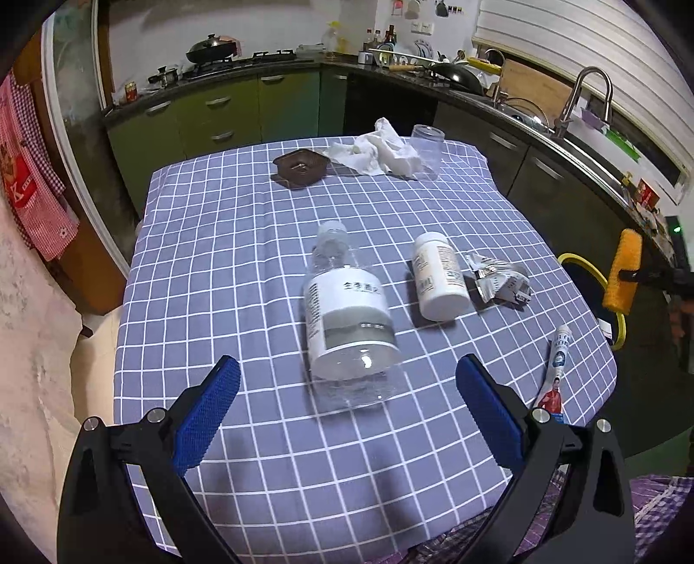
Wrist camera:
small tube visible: Yes.
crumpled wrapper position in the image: (499, 282)
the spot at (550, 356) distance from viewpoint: 8.4 inches.
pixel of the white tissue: (382, 150)
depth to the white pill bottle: 8.7 inches.
